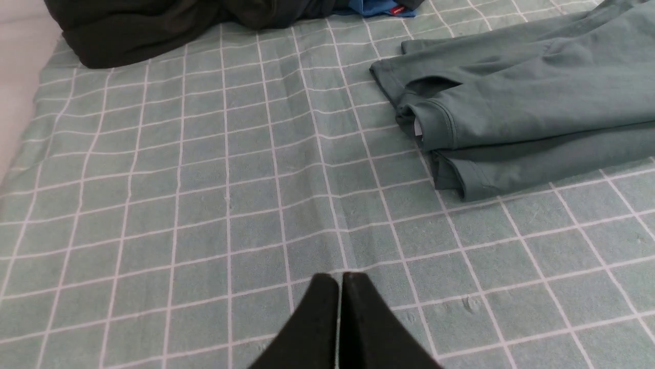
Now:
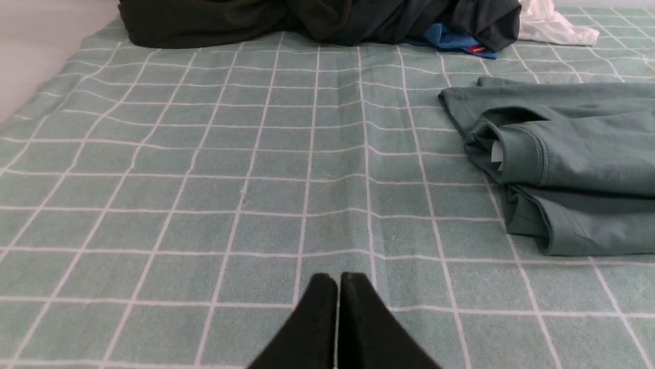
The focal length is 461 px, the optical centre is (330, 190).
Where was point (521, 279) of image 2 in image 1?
[448, 225]
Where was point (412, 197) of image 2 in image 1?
[361, 173]
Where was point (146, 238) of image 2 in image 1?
[162, 255]
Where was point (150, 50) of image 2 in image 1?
[105, 73]
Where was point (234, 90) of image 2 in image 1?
[193, 100]
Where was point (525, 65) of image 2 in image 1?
[440, 18]
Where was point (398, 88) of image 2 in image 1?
[334, 67]
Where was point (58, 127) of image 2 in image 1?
[54, 172]
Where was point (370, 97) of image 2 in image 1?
[312, 82]
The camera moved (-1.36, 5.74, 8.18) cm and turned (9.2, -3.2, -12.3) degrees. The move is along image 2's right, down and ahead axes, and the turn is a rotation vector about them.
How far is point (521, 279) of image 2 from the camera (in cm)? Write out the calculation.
Same point in image 1: (448, 225)
Lens distortion: small
Corrected for the turn = (448, 225) rotated by (-9.2, 3.2, 12.3) degrees = (461, 330)
Parallax in x = 461 − 521 = -60 px
Pixels from centre = 461 − 330 = 131 px
Depth = (focal length × move right − pixels from centre × move ahead) / parallax = (461 × (-1.36) − 131 × 8.18) / (-60) = (-626.96 − 1071.58) / (-60) = -1698.54 / (-60) = 28.3 cm
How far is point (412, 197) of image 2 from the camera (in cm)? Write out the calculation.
Same point in image 1: (361, 173)
Lens distortion: small
Corrected for the turn = (361, 173) rotated by (-9.2, 3.2, 12.3) degrees = (382, 257)
Parallax in y = 257 − 197 = 60 px
Pixels from centre = 257 − 190 = 67 px
Depth = (focal length × move down − pixels from centre × move ahead) / parallax = (461 × 5.74 − 67 × 8.18) / 60 = (2646.14 − 548.06) / 60 = 2098.08 / 60 = 35.0 cm
